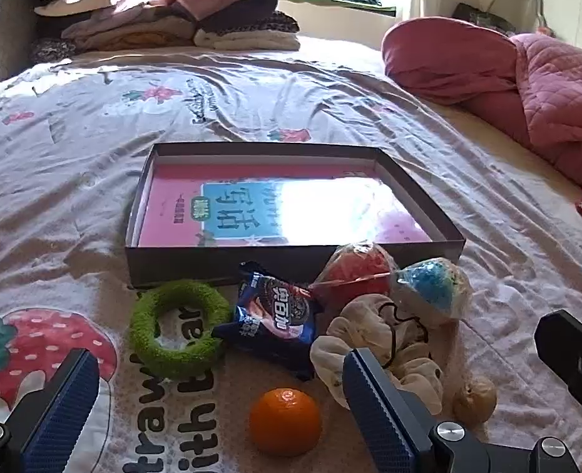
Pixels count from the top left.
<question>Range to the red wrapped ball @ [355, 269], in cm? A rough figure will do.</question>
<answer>approximately 26 centimeters</answer>
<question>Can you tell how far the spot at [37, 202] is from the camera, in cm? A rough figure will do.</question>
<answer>approximately 34 centimeters</answer>
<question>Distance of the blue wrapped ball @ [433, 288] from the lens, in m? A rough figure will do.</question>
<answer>approximately 0.26 meters</answer>
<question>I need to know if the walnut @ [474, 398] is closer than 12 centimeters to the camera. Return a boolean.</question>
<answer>false</answer>
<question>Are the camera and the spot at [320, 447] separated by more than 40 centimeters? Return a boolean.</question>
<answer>false</answer>
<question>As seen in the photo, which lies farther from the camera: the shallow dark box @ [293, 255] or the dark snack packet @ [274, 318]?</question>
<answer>the shallow dark box</answer>
